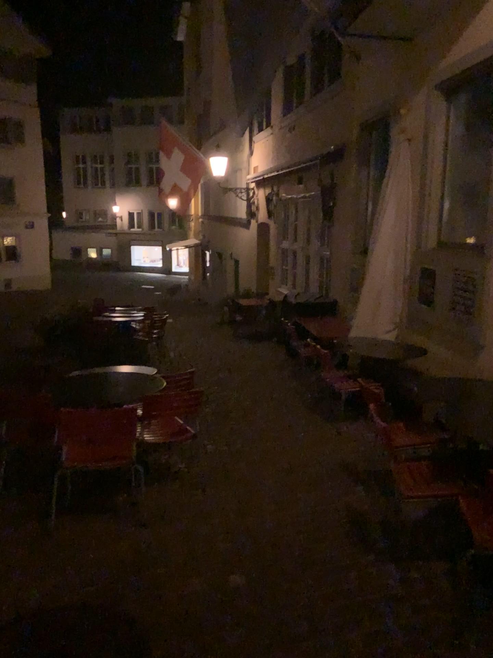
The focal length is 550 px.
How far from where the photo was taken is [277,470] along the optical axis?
13.7ft

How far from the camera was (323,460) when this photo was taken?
171 inches

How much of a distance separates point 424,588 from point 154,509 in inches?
67.3

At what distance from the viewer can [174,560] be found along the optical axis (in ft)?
9.55

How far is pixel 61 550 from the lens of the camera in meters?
2.99

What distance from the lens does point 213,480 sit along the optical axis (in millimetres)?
4008

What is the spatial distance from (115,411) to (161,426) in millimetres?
486

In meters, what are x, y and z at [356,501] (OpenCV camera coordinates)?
(0.73, 1.18, 3.59)

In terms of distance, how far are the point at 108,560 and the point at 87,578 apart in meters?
0.18

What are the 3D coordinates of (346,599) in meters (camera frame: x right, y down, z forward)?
(0.47, 1.30, 2.56)

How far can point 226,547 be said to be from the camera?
306 cm

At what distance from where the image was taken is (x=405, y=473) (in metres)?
2.94

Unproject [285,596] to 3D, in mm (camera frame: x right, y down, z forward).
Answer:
(189, 1308, 2605)

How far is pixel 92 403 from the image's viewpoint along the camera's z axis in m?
3.47

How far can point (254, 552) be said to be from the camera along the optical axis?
9.86ft
